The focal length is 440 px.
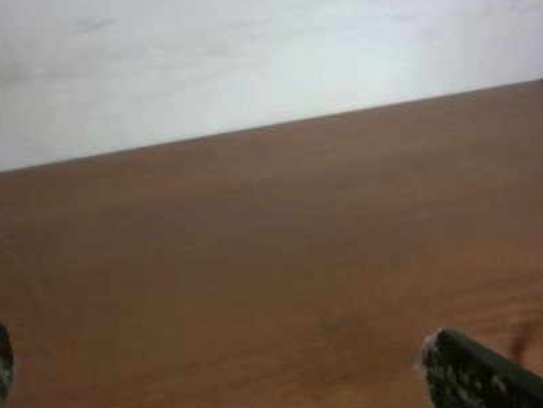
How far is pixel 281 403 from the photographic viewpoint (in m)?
0.272

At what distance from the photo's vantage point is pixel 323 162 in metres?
0.535

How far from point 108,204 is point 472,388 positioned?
45.7 centimetres

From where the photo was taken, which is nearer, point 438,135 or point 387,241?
point 387,241

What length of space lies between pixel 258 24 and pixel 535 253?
408 millimetres

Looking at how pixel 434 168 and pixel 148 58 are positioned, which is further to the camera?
pixel 148 58

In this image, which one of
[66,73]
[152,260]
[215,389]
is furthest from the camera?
[66,73]

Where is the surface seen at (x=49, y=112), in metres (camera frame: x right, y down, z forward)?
(-0.296, -0.122, 0.551)

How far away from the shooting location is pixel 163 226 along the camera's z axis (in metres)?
0.438

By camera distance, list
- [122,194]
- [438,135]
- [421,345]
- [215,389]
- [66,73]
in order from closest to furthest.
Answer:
1. [215,389]
2. [421,345]
3. [122,194]
4. [66,73]
5. [438,135]

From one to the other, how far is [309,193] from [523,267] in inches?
8.06

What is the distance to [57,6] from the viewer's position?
0.493m

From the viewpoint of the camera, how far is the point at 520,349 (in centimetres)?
30.1

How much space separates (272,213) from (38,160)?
0.357 metres

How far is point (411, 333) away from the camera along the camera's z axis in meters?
0.314

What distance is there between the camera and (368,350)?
0.995 feet

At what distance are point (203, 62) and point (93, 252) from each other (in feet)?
0.983

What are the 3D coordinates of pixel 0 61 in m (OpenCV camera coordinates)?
(-0.336, -0.177, 0.505)

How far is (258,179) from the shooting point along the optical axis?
1.670 feet

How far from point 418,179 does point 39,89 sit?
47.6 cm

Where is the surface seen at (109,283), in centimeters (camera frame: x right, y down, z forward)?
(-14.1, 6.9, 37.0)

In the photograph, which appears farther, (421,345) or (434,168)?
(434,168)

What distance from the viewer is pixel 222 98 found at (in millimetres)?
606
